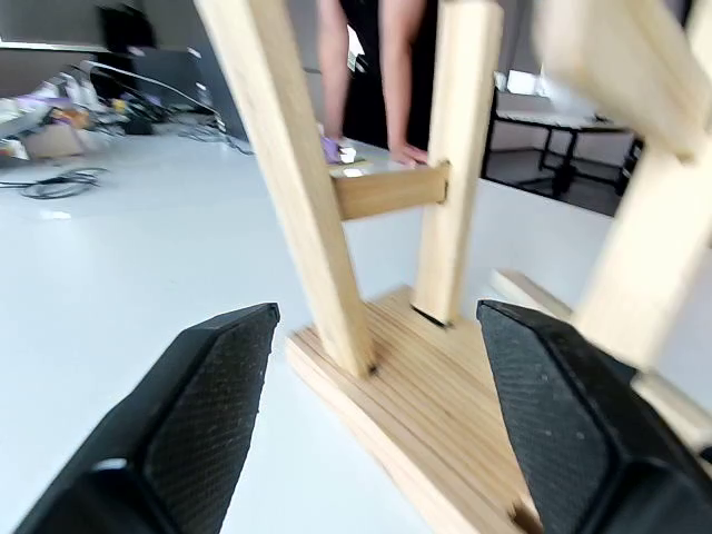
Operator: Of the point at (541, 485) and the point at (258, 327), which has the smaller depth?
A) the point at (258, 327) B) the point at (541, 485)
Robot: B)
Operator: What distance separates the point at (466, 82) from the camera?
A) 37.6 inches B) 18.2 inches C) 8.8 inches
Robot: C)
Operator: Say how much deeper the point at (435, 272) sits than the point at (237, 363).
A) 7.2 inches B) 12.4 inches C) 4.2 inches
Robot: A)
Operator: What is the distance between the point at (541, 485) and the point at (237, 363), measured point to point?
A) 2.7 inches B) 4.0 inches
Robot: A)
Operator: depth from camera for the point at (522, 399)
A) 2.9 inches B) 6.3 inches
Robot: A)
